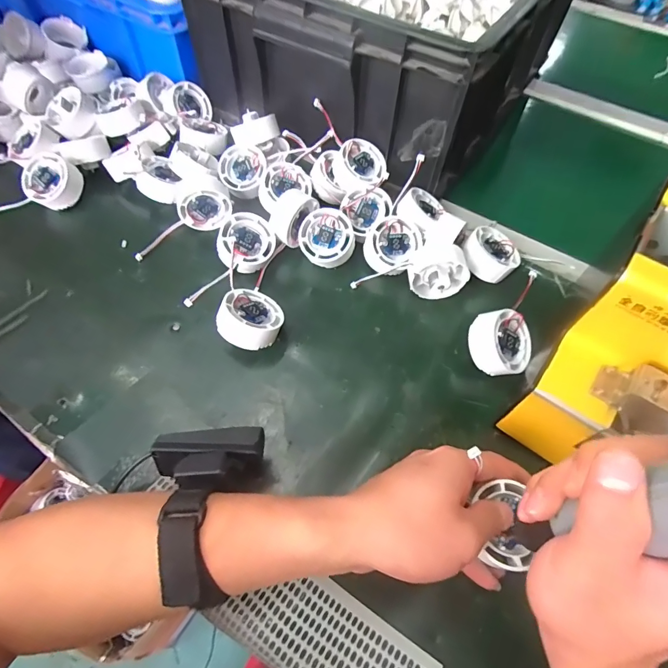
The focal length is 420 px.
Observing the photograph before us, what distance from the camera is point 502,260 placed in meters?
0.400

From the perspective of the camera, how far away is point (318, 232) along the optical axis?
0.419 metres

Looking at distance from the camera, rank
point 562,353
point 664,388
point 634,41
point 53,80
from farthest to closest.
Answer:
point 634,41 > point 53,80 > point 562,353 > point 664,388

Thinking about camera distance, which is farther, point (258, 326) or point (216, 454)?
point (258, 326)

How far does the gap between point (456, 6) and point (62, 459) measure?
634 mm

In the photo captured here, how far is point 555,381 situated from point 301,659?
0.796ft

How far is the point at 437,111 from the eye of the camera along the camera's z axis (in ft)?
1.474

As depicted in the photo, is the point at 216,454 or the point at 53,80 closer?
the point at 216,454

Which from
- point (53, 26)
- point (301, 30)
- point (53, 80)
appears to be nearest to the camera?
point (301, 30)

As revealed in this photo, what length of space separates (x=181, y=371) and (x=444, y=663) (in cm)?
28.3

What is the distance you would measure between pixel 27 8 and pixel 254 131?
1.481 ft

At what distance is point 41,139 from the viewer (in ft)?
1.527

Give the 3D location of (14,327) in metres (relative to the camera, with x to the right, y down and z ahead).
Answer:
(-0.291, -0.006, 0.376)

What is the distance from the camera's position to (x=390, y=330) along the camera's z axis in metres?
0.393

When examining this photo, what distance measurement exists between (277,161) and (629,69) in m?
0.765

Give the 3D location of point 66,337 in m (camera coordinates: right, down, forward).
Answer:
(-0.235, 0.003, 0.361)

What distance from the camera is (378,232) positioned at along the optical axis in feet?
1.345

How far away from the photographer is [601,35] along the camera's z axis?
77.7 cm

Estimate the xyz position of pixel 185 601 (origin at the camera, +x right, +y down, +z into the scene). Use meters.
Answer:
(-0.080, 0.143, 0.222)

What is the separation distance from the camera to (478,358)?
1.160 feet

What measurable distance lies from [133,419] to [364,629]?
0.227 m

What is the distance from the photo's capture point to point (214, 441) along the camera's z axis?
0.894ft

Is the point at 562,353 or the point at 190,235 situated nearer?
the point at 562,353
